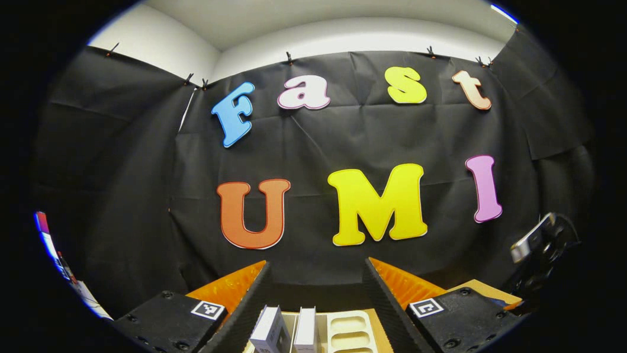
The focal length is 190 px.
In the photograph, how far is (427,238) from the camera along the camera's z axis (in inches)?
23.33

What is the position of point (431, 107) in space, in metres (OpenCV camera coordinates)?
(0.584, -0.399, 0.758)

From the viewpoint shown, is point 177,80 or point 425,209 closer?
point 425,209

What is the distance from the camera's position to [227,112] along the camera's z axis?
37.49 inches

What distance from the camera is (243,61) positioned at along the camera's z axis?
61.66 inches

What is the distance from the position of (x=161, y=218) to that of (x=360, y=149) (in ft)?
3.46

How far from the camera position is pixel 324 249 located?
0.67m

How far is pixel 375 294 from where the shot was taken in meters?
0.10

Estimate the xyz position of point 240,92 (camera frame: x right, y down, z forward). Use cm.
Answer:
(-44.3, -57.0, 97.3)

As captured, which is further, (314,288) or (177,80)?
(177,80)

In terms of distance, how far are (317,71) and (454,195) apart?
1.01 meters

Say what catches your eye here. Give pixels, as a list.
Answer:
- bookshelf (351, 341)

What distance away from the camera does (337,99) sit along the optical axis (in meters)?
0.87

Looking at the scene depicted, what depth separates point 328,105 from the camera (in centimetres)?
86.3

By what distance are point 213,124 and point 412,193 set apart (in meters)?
1.10

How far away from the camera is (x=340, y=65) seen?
0.94 m

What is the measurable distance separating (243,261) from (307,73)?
3.795 feet
